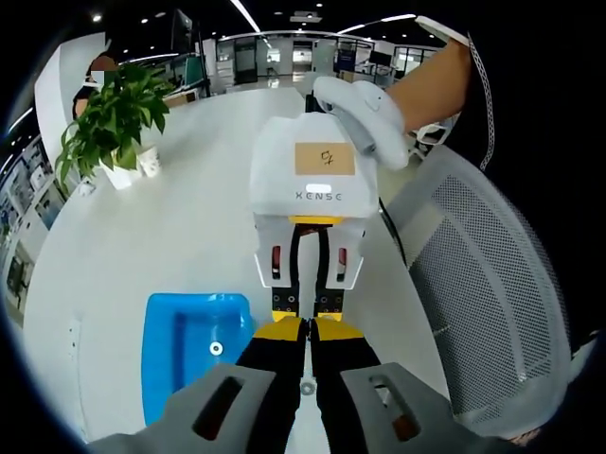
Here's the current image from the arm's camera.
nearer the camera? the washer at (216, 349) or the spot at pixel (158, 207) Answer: the washer at (216, 349)
